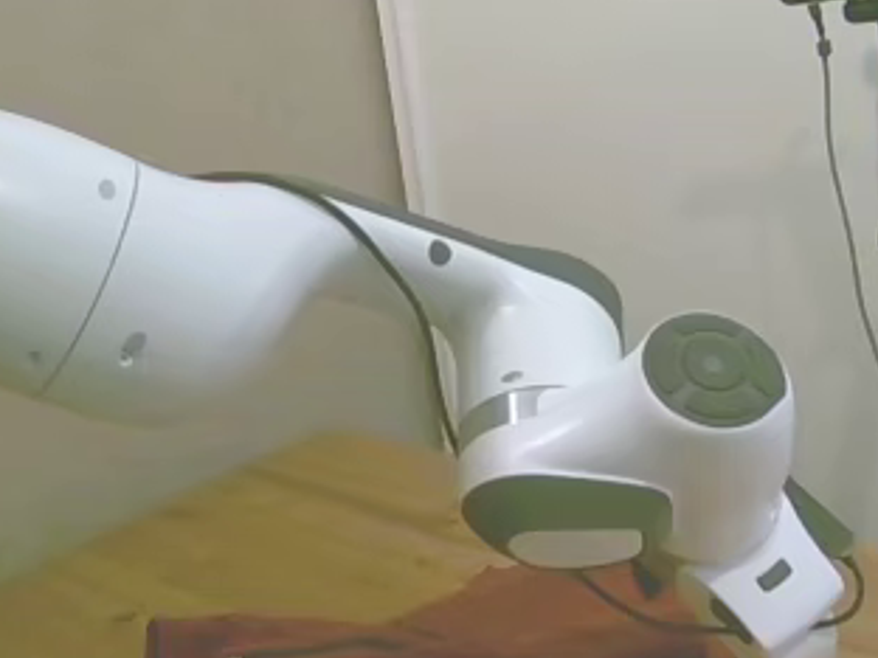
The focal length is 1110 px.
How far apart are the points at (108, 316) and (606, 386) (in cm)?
23.9
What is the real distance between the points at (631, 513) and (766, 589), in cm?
11.9
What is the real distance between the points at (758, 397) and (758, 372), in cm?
1.4
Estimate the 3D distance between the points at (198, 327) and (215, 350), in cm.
1.3
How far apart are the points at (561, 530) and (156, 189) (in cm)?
25.1
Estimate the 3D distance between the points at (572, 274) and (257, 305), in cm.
22.1
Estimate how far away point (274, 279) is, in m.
0.47
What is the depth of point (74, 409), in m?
0.45
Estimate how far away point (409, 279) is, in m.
0.58
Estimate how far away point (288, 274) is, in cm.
47.7
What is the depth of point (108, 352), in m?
0.42
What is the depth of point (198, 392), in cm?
45.0
